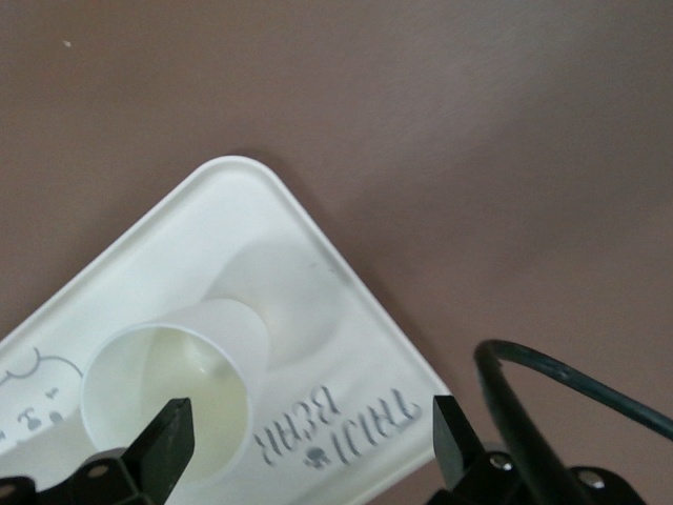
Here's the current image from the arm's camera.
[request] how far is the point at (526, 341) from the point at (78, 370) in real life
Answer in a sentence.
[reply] It's about 28.8 cm.
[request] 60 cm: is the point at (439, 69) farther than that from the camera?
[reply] No.
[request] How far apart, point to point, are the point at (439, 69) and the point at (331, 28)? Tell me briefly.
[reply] Looks like 6.5 cm.
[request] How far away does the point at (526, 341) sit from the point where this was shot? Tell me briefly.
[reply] 24.9 cm, roughly.
